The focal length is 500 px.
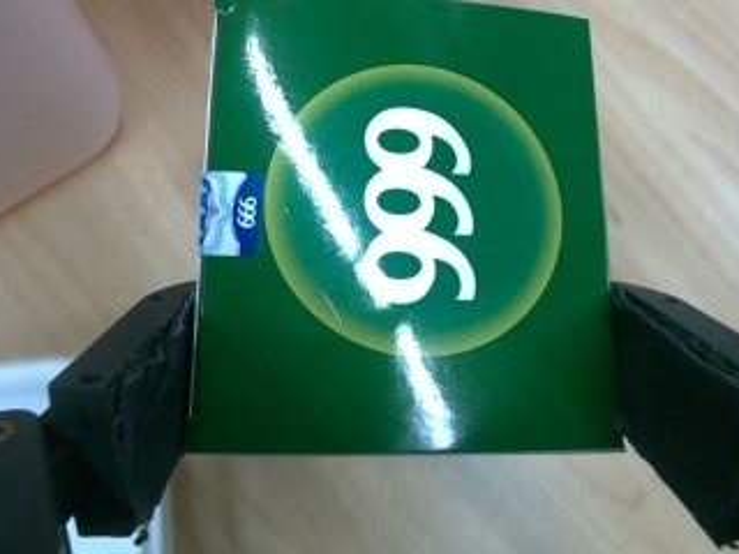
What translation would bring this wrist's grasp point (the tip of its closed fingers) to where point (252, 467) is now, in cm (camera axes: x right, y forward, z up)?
(-4.2, 3.9, -5.1)

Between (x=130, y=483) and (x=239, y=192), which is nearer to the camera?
(x=130, y=483)

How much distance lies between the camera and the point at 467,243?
86mm

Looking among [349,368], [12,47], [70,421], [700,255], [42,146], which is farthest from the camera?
[700,255]

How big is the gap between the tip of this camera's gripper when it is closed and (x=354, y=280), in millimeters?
31

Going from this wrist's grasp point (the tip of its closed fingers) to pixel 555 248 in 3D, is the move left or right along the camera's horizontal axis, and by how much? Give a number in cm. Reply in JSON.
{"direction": "right", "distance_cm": 2.6}

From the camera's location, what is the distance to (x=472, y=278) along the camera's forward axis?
0.085m

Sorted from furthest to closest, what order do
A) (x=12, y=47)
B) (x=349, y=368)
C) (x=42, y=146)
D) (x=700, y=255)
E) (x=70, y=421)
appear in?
1. (x=700, y=255)
2. (x=42, y=146)
3. (x=12, y=47)
4. (x=349, y=368)
5. (x=70, y=421)

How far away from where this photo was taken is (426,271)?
85mm

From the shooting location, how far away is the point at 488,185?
0.088 m

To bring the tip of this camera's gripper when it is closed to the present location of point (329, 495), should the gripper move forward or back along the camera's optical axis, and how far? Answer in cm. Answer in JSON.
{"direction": "forward", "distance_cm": 4.0}

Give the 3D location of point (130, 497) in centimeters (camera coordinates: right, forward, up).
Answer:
(-3.0, 6.3, -2.8)

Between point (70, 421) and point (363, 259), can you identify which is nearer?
point (70, 421)

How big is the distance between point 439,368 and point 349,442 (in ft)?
0.061

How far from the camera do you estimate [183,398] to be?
77 mm

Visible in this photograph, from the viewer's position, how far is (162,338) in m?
0.073

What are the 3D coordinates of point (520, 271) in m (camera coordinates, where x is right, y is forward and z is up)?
(0.026, 0.087, 0.001)

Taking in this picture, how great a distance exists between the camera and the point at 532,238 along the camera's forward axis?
0.088 m

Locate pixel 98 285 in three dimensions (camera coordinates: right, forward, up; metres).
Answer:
(-0.085, 0.155, -0.003)

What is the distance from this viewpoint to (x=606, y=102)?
0.187 metres

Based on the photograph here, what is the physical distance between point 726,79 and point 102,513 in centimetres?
24.2

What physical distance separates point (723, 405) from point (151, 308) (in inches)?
3.26

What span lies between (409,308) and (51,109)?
4.48 inches

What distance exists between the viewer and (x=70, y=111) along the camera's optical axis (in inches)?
5.37

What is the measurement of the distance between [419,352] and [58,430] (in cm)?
5.1

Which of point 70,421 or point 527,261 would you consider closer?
point 70,421

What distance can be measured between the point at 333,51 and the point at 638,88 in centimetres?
15.1
